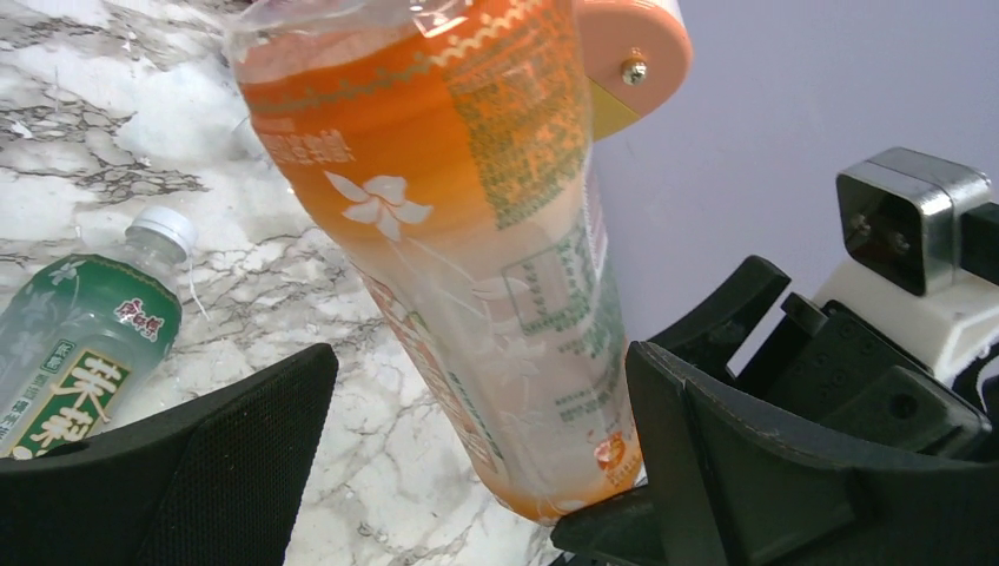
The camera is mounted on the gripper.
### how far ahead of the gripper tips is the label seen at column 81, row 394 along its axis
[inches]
0.9 in

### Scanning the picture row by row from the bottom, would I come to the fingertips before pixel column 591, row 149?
yes

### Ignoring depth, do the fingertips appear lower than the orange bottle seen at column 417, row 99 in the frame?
yes

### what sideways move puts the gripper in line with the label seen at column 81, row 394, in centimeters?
left: 17.3 cm

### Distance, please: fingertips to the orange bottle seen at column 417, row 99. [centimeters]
8.4 cm

